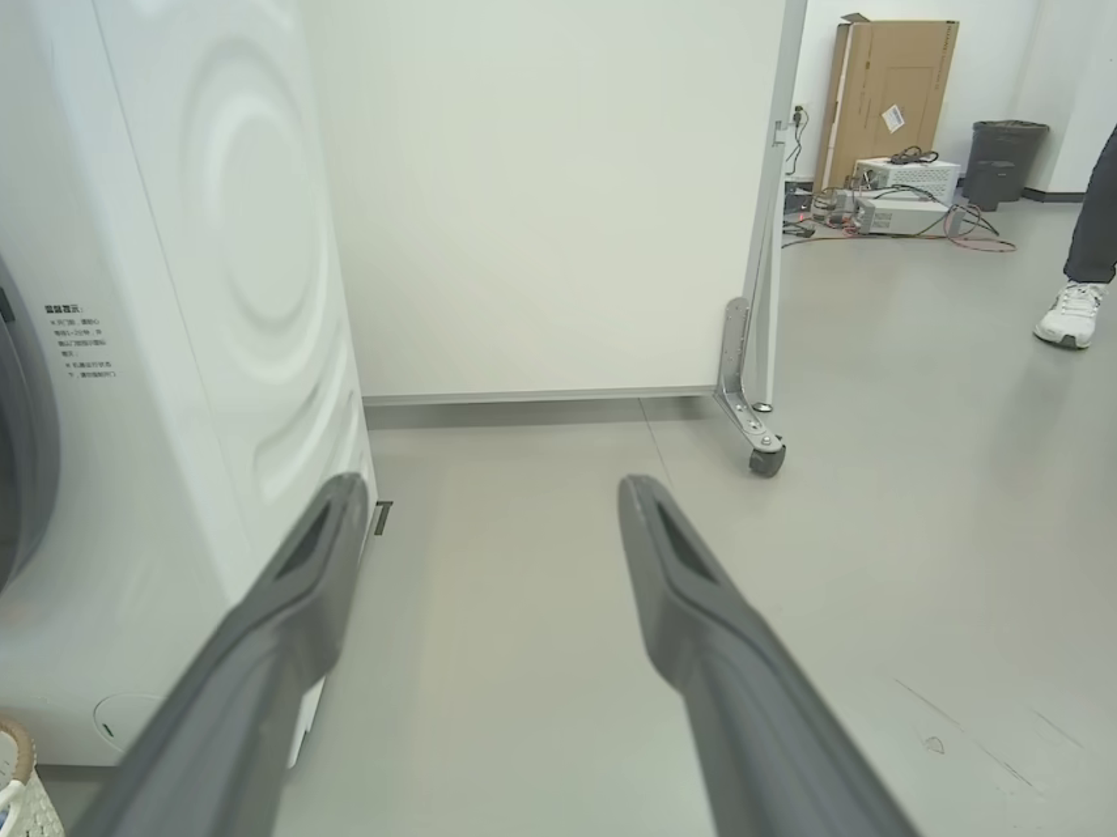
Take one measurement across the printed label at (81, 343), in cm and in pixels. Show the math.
Physical span ~ 4.3 cm
Edges: (70, 304), (91, 379)
Apparent span = sqrt((91 - 70)**2 + (379 - 304)**2) = 78 px
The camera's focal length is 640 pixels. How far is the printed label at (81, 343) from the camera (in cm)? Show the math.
Depth = focal length * physical span / apparent span = 640 * 4.3 / 78 = 35.3 cm
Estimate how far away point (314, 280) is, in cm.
67.4
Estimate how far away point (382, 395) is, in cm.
108.9
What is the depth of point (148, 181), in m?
0.367
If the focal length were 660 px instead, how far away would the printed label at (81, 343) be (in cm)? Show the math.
Depth = focal length * physical span / apparent span = 660 * 4.3 / 78 = 36.4 cm
